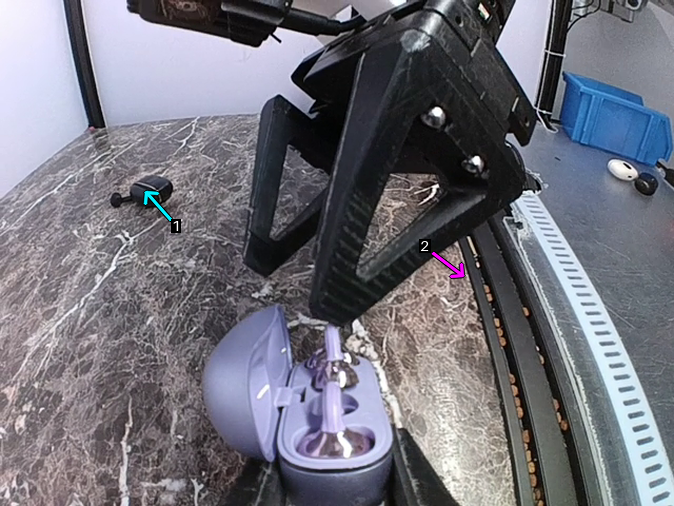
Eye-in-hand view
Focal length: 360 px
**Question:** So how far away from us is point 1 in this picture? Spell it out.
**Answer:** Thirty-eight centimetres.

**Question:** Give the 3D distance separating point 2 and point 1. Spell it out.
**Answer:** Thirty-five centimetres.

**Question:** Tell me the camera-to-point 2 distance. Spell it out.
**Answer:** Twenty-nine centimetres.

